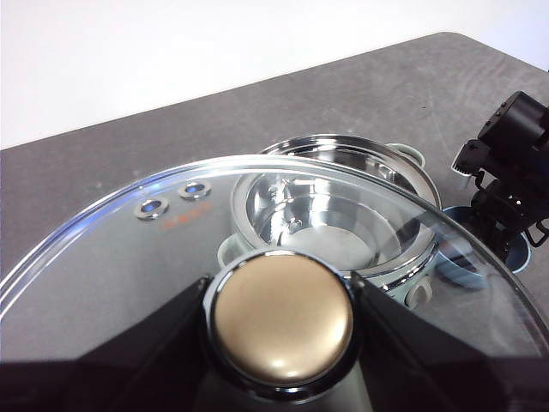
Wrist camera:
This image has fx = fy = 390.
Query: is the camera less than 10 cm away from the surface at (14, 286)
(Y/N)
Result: N.
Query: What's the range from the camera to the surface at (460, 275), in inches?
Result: Depth: 18.4 in.
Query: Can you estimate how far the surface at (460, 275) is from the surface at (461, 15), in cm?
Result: I'd say 97.6 cm.
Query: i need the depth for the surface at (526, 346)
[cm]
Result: Close to 14.3 cm.
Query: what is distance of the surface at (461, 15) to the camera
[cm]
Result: About 113.6 cm.
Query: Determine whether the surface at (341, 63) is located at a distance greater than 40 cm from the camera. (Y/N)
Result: Y.
